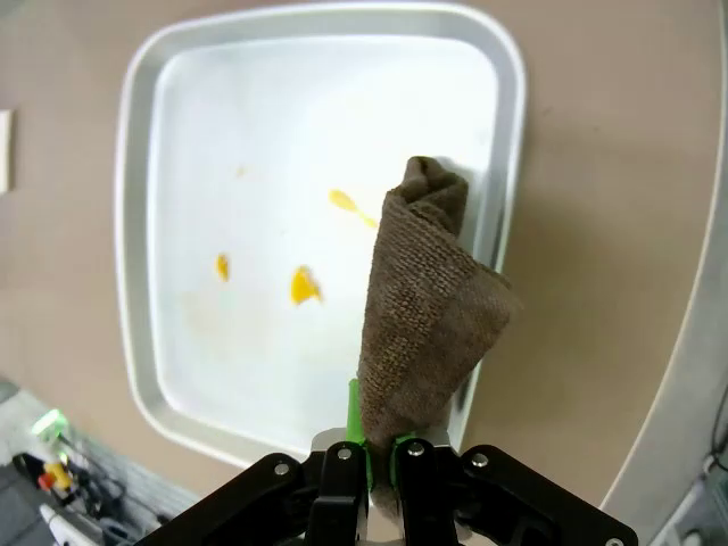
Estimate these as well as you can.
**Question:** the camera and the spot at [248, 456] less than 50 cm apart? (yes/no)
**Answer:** yes

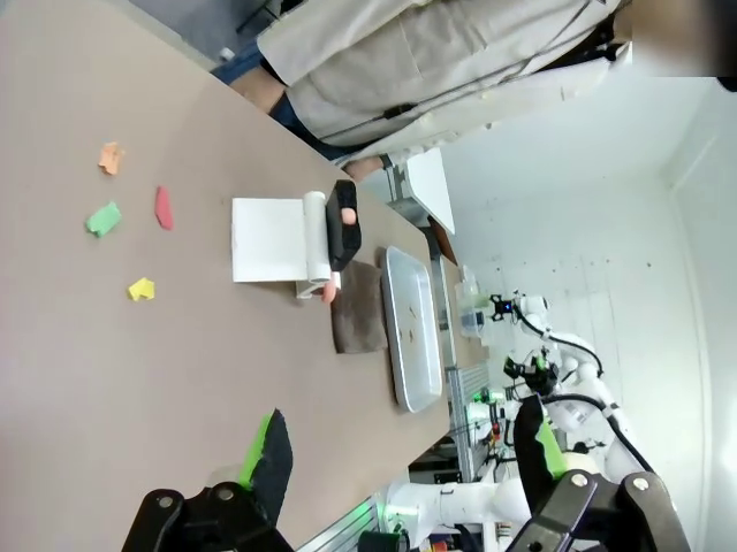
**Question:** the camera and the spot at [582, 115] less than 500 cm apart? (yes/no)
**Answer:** yes

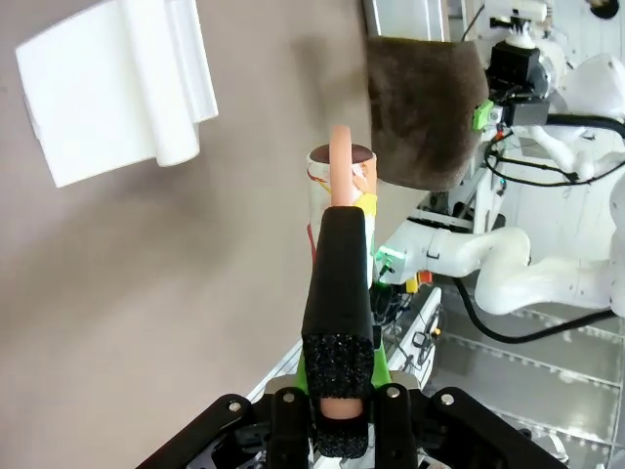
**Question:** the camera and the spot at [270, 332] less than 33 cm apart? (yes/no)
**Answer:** no

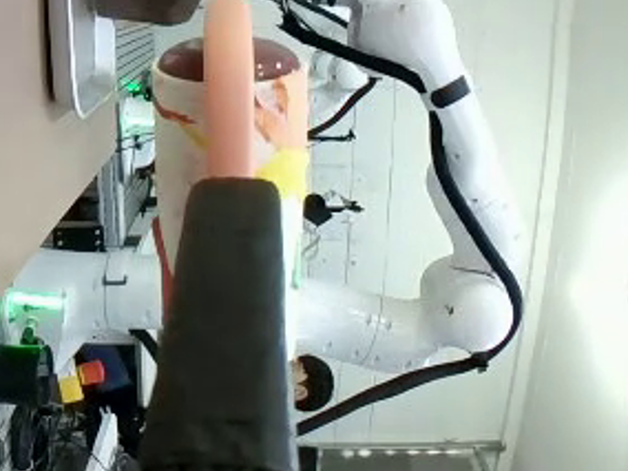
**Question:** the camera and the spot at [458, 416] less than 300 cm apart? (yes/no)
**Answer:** no

